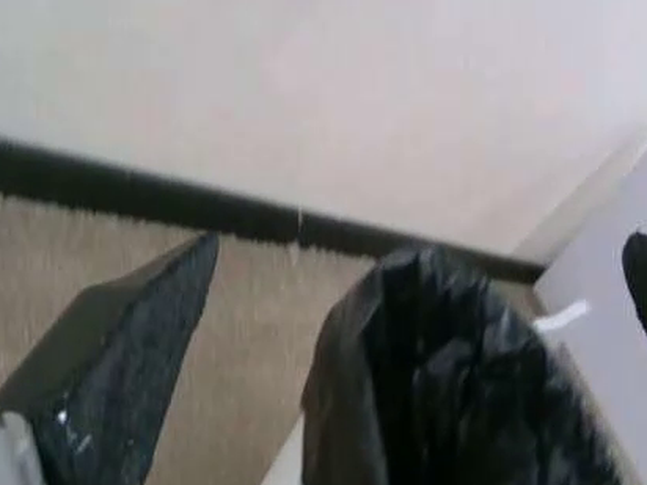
| farther one between pixel (453, 484) and pixel (617, 352) | pixel (617, 352) |
| extra camera distance pixel (635, 107) compared to pixel (219, 454) (centimeters) | 38.5 |
| depth to pixel (462, 8) (centimeters) | 62.8 |
| Distance (pixel (453, 484), pixel (369, 331)) (centimeters) | 17.7 |
| distance between pixel (617, 352) and pixel (462, 8) (centimeters) | 69.3 |
| depth reading for pixel (369, 331) (centimeters) | 29.2 |
